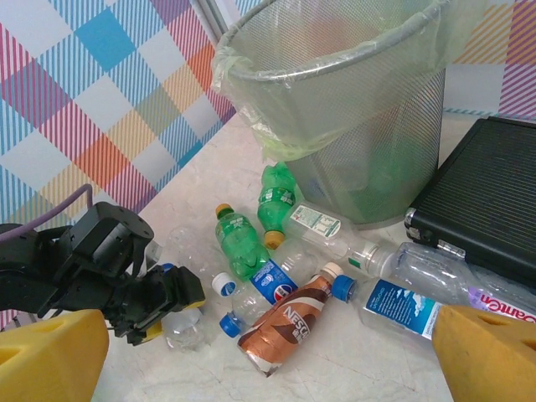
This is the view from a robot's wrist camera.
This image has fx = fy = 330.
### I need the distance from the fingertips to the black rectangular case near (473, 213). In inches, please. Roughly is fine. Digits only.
15

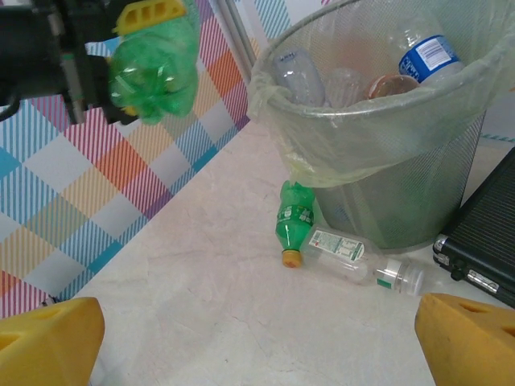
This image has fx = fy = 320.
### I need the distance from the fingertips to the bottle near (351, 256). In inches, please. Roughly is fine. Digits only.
14

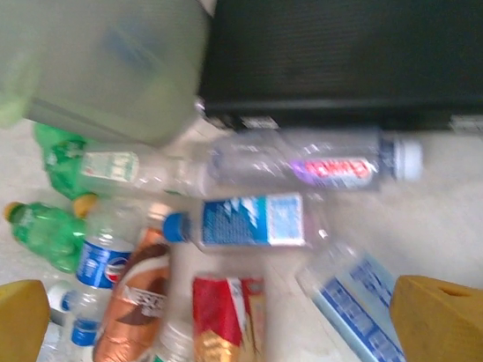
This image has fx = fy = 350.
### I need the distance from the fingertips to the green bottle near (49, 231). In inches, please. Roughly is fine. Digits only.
15

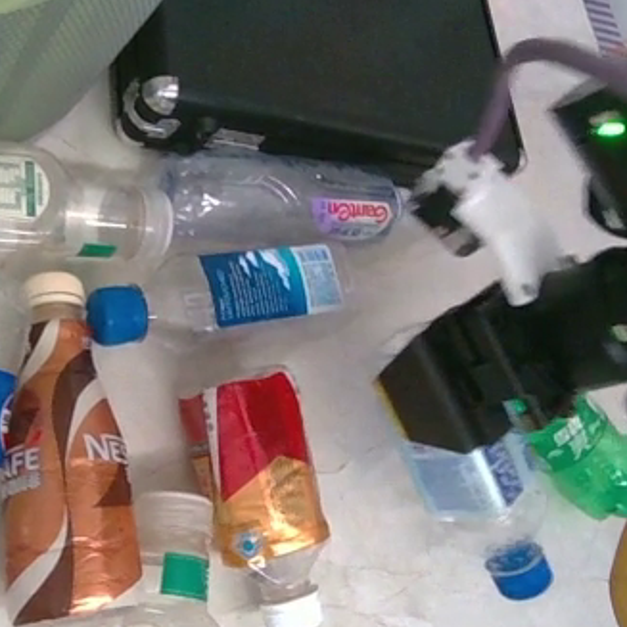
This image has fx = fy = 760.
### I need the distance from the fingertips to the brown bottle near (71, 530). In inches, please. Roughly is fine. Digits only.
10

